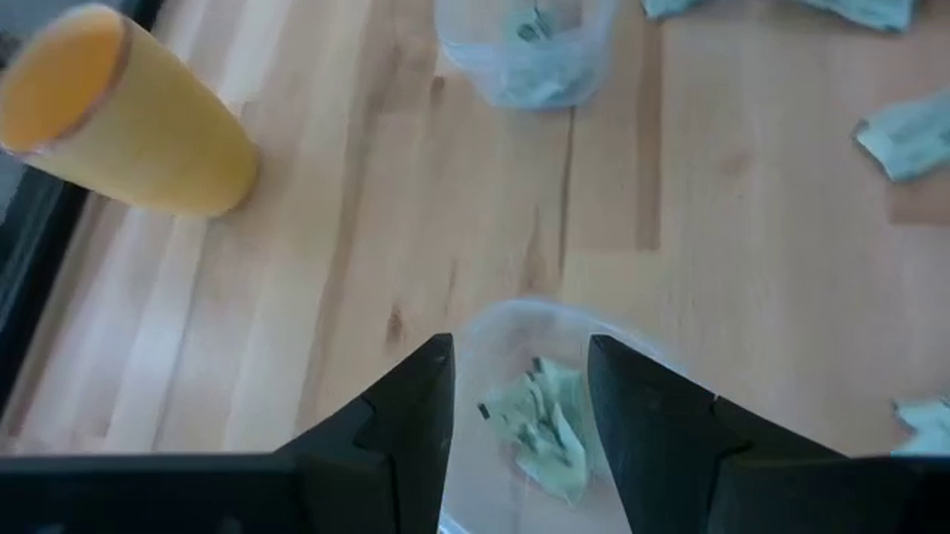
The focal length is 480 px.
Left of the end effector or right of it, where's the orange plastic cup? left
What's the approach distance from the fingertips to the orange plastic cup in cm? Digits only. 13.1
